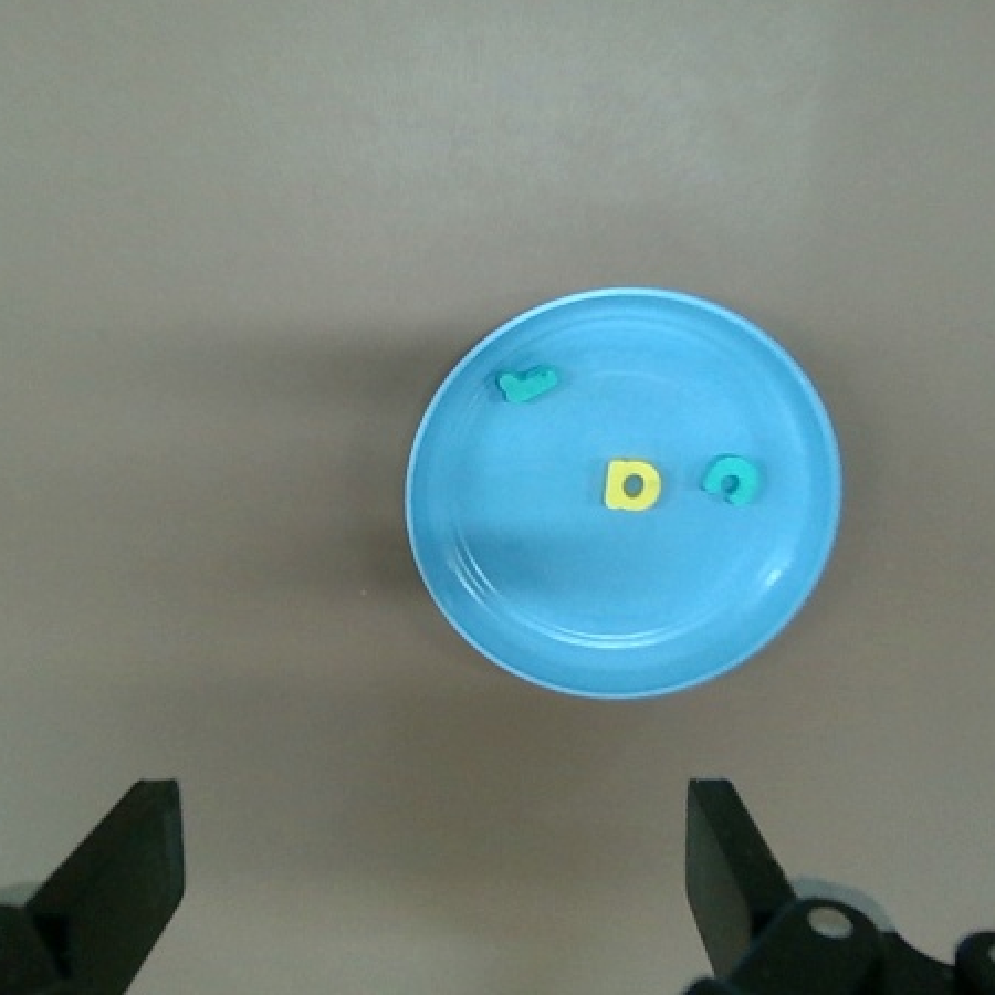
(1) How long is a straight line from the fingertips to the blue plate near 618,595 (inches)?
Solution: 10.4 inches
